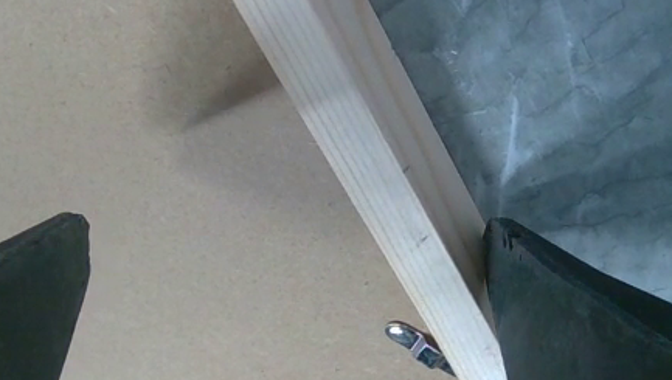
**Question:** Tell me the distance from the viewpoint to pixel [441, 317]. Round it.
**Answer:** 16 cm

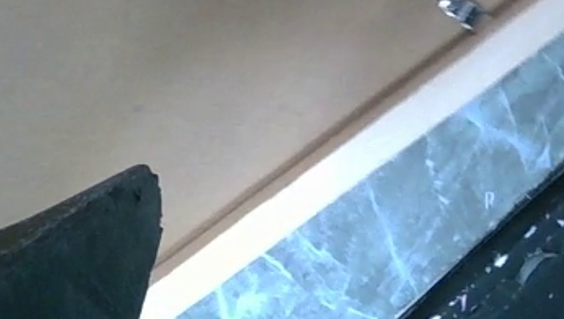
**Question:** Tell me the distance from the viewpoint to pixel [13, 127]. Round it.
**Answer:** 24 cm

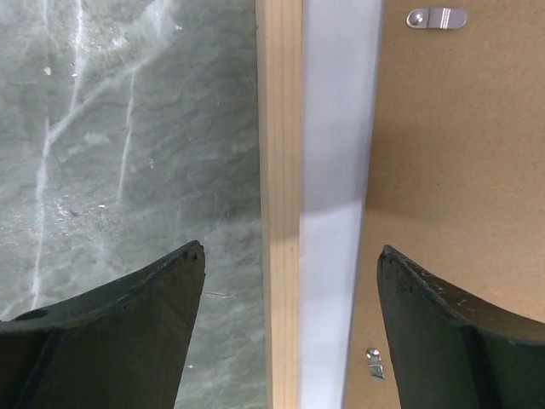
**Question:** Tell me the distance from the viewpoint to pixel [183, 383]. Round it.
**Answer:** 22 cm

